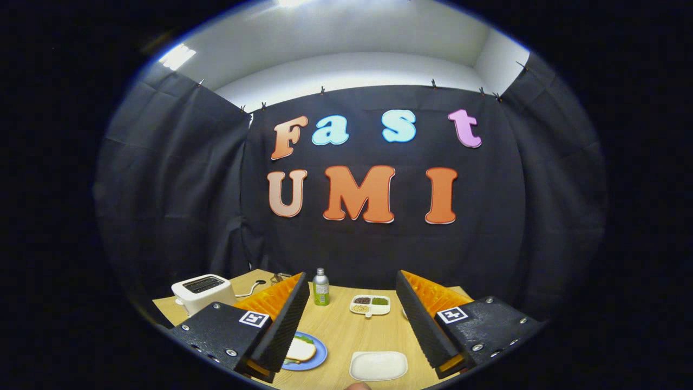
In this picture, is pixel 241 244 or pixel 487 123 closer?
pixel 487 123

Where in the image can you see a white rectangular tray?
(378, 365)

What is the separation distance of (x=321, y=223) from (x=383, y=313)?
2.041 ft

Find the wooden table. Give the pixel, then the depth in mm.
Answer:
[346,330], 437 mm

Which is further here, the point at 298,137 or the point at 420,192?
the point at 298,137

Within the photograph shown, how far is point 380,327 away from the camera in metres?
0.45

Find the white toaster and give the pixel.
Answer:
(203, 291)

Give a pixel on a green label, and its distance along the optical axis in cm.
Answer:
(321, 287), 59.3 cm

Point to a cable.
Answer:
(254, 286)

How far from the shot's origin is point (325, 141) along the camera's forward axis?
3.311ft

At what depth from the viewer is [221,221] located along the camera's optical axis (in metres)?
1.02

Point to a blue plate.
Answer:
(322, 354)

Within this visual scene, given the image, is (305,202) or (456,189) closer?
(456,189)

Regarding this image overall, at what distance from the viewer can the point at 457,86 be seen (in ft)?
3.06

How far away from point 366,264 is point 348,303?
0.28 metres

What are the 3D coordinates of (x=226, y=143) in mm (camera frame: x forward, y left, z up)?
(1088, 1000, 540)

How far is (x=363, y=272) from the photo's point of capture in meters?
0.87

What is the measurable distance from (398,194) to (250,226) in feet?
3.44

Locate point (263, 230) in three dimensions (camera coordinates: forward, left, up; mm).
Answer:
(1143, 629, -231)

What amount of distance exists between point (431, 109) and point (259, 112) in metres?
1.43

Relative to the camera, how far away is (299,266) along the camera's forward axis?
99.9 centimetres

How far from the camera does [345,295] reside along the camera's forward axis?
27.65 inches

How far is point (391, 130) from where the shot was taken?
90.9 centimetres
